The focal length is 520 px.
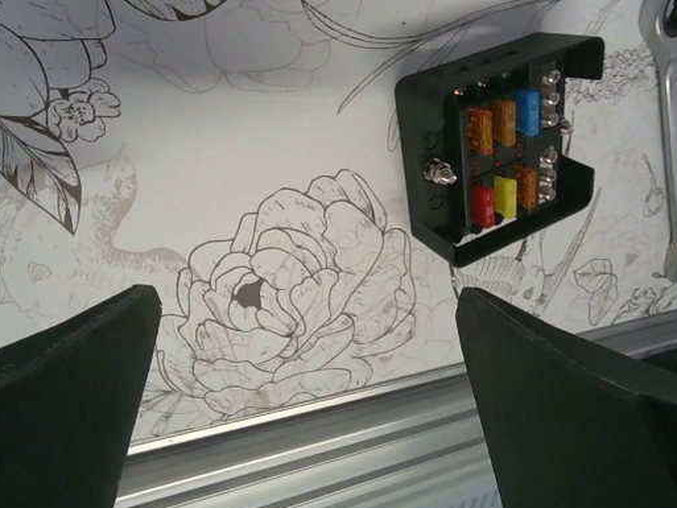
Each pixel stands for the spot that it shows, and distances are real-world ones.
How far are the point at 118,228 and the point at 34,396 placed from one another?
12.1 centimetres

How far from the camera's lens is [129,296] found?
5.16 inches

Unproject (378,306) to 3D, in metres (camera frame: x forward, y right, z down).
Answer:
(0.277, 0.021, 0.028)

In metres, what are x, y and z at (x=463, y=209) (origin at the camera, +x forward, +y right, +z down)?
(0.237, 0.057, -0.021)

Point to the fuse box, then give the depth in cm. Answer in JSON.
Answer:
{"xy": [499, 153], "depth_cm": 23.3}

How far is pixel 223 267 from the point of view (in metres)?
0.22

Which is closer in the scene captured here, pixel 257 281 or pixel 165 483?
pixel 257 281

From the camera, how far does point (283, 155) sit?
213 millimetres

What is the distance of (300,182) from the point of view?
22.3cm

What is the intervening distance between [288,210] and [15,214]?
0.346ft

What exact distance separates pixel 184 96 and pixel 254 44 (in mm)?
33

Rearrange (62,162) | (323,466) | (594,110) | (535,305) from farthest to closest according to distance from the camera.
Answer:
(535,305) → (323,466) → (594,110) → (62,162)

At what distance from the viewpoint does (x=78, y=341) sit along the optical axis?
0.10m

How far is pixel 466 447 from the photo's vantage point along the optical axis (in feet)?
1.22

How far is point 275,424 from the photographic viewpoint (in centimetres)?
28.3

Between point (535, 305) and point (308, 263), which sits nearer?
point (308, 263)

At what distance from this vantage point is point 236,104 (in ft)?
0.64

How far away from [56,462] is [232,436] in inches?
7.48
